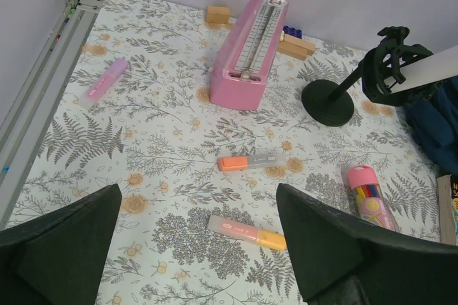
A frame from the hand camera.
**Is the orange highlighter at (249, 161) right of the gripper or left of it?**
Right, no doubt.

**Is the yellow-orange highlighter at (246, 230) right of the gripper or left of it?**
Right, no doubt.

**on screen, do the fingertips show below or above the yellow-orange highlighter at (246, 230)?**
The fingertips appear above the yellow-orange highlighter at (246, 230) in the shot.

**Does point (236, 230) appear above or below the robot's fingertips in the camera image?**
In the camera image, point (236, 230) is below the robot's fingertips.

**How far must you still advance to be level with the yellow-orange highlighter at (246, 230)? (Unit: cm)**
Around 9.1 cm forward.

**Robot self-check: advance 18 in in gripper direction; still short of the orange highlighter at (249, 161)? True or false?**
false

